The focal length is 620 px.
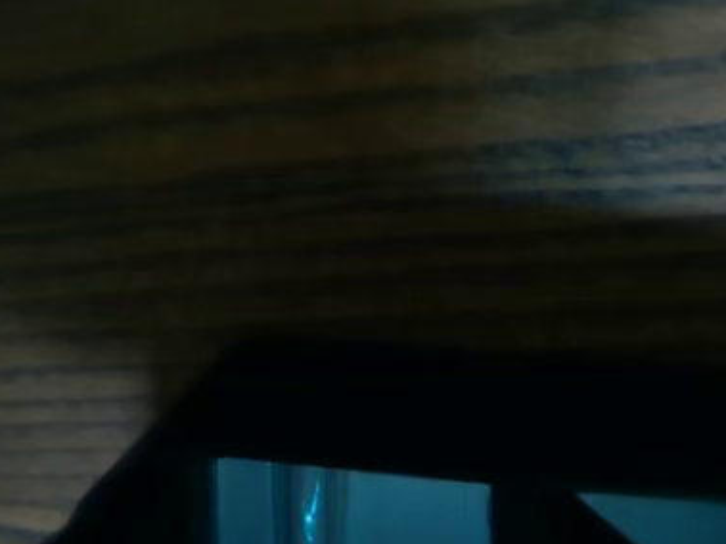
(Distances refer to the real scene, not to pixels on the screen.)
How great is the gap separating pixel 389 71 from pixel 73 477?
0.108 m

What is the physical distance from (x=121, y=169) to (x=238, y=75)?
0.027m

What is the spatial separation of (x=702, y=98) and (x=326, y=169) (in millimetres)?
62

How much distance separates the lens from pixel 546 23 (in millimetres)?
96

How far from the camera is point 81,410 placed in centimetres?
12.6

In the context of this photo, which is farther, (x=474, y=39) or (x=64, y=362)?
(x=64, y=362)

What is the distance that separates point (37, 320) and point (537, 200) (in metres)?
0.096

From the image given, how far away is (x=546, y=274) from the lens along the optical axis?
0.368ft

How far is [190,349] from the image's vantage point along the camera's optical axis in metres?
0.120

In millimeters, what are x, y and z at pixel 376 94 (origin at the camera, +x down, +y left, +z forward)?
(-29, -2, 101)

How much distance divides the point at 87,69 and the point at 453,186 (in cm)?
6.4

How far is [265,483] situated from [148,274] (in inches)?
1.85

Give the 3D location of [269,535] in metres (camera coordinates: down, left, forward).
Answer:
(0.054, 0.019, 0.128)

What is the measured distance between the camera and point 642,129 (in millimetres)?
102

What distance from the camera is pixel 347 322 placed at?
0.117 meters

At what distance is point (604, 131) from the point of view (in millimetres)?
102

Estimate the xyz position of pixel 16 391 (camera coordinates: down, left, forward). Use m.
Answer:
(0.025, 0.072, 0.125)

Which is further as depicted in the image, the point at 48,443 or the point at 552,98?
the point at 48,443

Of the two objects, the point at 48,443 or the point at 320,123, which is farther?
the point at 48,443

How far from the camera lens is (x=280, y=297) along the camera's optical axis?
0.115 metres

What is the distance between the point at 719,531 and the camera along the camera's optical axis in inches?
4.90
